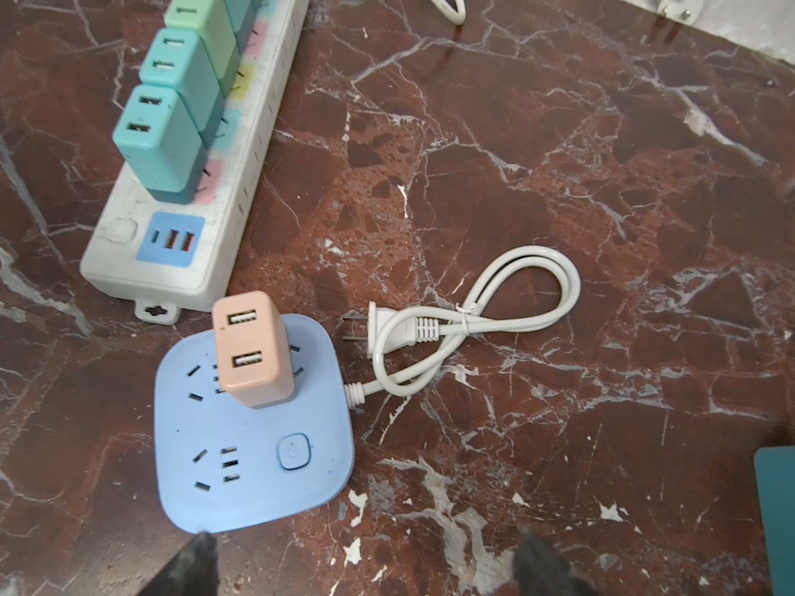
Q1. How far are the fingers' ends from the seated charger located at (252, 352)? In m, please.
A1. Estimated at 0.090 metres.

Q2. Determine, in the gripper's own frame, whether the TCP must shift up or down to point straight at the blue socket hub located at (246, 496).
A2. Shift down.

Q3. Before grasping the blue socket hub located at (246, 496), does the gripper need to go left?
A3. yes

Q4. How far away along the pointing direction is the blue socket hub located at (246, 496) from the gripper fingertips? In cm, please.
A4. Still 6.9 centimetres.

